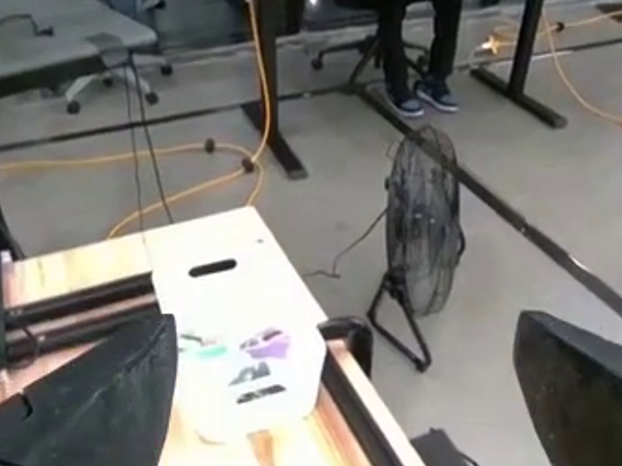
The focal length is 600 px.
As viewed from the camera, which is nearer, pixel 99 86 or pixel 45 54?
pixel 45 54

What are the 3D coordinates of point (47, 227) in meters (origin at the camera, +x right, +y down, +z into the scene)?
(-1.048, -0.022, 2.348)

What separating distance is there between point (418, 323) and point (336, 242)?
49.9 centimetres

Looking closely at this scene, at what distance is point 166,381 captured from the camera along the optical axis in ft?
0.32

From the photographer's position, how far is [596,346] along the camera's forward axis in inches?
3.52

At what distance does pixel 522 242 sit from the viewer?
7.487 feet

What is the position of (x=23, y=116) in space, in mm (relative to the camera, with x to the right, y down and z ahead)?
(-1538, -624, 3151)

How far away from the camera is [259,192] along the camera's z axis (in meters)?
2.56

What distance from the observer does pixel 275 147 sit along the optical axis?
2.86 m

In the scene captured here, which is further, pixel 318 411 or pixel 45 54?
pixel 45 54

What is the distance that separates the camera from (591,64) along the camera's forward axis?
372.9 cm

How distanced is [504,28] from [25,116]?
10.471ft

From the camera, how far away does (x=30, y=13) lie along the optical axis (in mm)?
1190

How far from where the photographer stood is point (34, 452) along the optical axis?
0.06 m

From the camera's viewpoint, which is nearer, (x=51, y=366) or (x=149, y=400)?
(x=149, y=400)

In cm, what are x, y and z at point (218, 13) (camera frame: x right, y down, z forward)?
(-63.0, -147.9, 402.7)

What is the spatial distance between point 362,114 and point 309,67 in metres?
0.70

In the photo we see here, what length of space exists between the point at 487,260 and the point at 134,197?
4.771ft

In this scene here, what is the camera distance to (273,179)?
2.64m

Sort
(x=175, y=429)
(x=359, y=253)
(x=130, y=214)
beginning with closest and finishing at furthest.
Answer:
(x=175, y=429) → (x=359, y=253) → (x=130, y=214)

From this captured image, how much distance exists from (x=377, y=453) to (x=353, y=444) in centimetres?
2.7

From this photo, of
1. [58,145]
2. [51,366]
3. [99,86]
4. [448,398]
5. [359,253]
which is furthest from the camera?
[99,86]

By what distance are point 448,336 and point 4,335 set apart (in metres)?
1.46
